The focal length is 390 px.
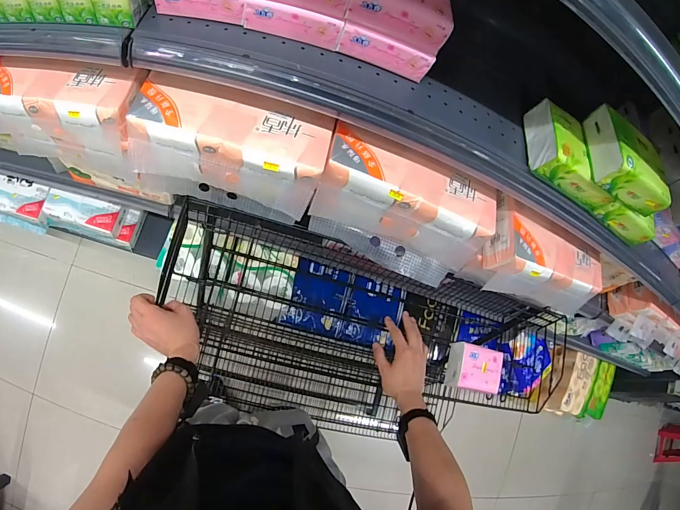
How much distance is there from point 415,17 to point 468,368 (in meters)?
0.649

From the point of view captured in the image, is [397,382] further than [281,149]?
Yes

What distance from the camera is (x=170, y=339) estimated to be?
22.03 inches

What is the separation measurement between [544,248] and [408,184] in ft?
0.998

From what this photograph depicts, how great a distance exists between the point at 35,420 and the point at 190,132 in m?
1.535

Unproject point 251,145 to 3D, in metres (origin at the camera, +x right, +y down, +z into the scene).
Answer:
(-0.113, -0.148, 0.489)

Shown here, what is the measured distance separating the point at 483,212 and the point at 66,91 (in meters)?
0.668

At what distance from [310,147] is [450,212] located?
0.748 feet

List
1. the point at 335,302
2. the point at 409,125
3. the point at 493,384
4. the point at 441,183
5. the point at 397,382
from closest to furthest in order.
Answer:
the point at 409,125
the point at 441,183
the point at 397,382
the point at 493,384
the point at 335,302

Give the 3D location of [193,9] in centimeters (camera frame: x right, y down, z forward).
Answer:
(-15.9, -31.1, 38.4)

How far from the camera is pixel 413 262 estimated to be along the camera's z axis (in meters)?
0.691

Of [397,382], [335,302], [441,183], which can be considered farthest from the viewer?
[335,302]

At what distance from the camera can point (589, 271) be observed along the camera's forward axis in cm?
68.2

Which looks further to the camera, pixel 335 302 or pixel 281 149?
pixel 335 302

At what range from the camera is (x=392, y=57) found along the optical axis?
0.438 meters

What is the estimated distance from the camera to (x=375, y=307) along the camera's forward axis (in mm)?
1379

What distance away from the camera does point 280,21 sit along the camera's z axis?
0.401 metres

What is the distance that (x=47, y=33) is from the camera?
1.123ft

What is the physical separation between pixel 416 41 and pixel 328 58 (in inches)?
4.50

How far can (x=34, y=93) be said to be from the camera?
40.6 cm

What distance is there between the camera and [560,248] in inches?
25.73

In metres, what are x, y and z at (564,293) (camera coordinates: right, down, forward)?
(0.477, 0.070, 0.698)
